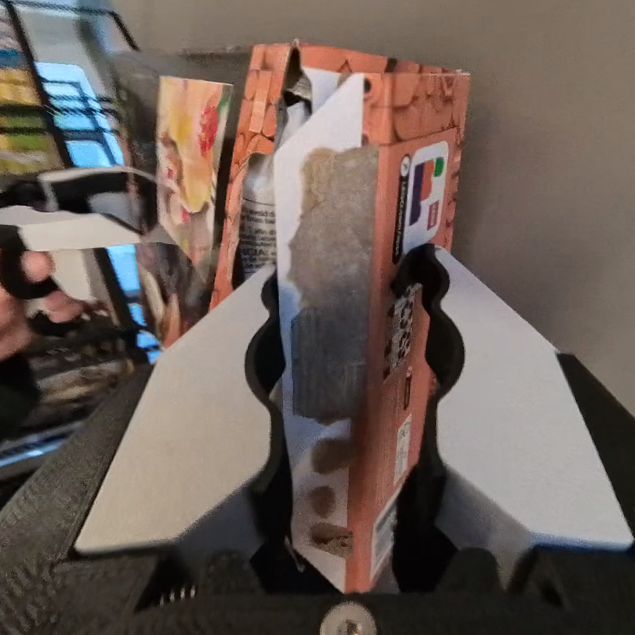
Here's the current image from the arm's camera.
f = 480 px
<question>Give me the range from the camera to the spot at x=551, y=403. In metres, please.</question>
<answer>0.080 metres.</answer>
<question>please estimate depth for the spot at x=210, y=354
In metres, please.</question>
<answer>0.097 metres.</answer>
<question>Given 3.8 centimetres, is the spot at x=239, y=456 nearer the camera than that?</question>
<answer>No.</answer>
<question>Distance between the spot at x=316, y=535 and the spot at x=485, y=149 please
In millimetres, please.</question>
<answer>139 millimetres.</answer>
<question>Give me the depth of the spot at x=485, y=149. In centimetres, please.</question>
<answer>15.5 centimetres.</answer>
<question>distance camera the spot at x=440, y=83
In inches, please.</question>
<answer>4.7 inches.</answer>
